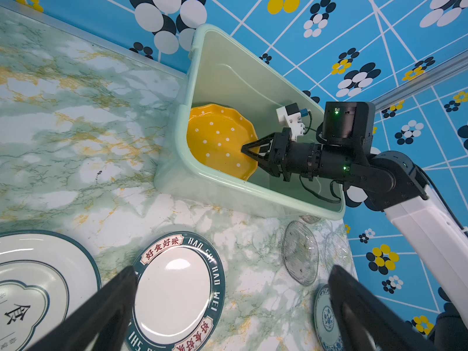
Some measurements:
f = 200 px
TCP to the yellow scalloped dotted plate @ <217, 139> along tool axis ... 34.0 centimetres.
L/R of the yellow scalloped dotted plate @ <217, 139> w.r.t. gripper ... Left.
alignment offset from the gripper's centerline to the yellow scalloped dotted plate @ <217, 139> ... 2.5 centimetres to the left, 5.8 centimetres down.
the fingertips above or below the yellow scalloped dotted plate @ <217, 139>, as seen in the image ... Below.
